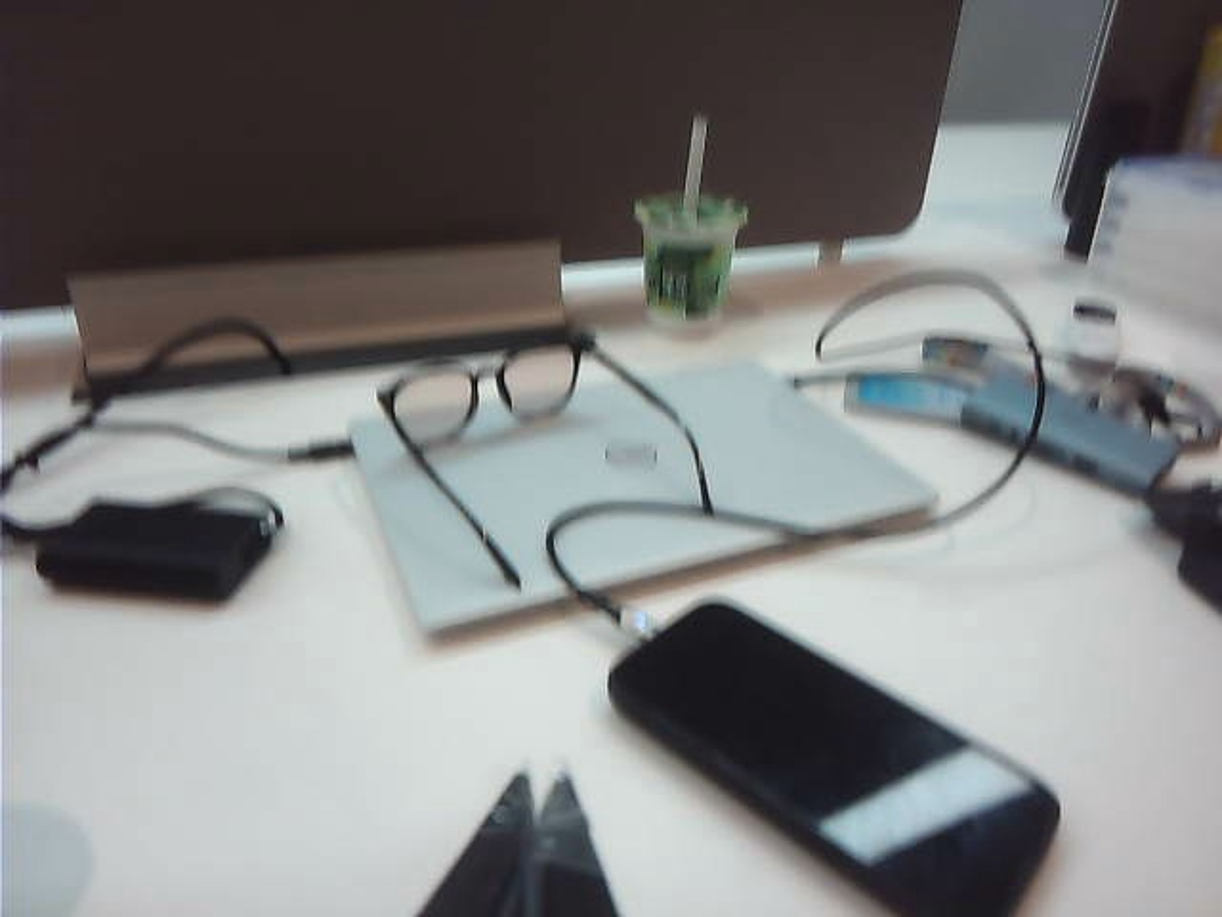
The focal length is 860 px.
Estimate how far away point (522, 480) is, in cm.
49.0
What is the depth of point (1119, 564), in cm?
46.4
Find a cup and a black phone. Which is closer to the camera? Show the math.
Cup: pixel (690, 247), depth ≈ 67.3 cm
Black phone: pixel (930, 820), depth ≈ 30.4 cm
Compare the depths: 30.4 < 67.3
Answer: black phone
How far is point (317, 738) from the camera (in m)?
0.341
